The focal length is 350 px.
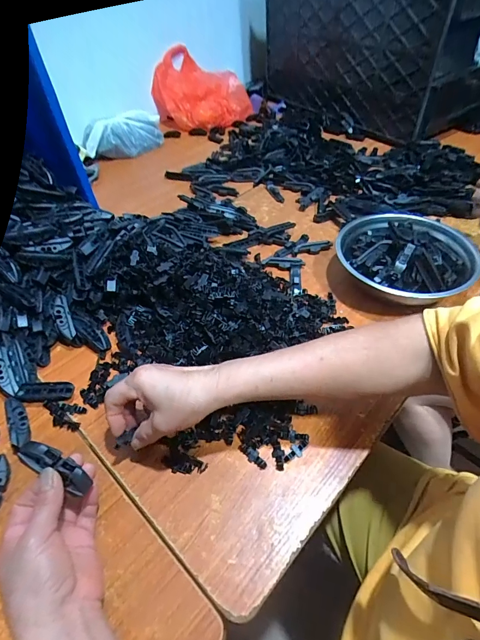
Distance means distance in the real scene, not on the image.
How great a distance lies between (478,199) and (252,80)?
1.09 meters

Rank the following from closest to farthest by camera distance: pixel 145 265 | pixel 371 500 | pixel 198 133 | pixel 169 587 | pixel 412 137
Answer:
pixel 169 587
pixel 371 500
pixel 145 265
pixel 412 137
pixel 198 133

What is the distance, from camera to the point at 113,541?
1.127 feet

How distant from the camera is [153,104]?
1.09m

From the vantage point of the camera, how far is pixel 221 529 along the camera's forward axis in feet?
1.13

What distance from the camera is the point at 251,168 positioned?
84.9 cm

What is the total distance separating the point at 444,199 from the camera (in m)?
0.71

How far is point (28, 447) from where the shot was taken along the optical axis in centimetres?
32.9

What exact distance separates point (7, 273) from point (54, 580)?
0.41m

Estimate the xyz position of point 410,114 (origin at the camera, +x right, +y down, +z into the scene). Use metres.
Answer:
(0.435, -0.524, 0.898)

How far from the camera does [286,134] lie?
2.939 feet

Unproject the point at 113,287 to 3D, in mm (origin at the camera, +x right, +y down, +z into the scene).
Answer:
(-183, -47, 508)

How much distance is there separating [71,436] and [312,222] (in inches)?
22.08

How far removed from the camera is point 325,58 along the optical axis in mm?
1064

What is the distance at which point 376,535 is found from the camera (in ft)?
1.36

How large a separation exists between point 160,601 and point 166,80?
125.2 centimetres

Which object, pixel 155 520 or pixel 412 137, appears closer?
pixel 155 520

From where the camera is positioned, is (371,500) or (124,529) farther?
(371,500)

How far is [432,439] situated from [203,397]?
56.0 cm

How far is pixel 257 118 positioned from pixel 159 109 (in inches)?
12.22

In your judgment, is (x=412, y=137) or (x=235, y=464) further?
(x=412, y=137)

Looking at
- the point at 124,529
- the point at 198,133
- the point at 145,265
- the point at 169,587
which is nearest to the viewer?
the point at 169,587

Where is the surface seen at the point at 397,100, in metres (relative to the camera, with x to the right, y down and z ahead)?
(0.402, -0.561, 0.898)
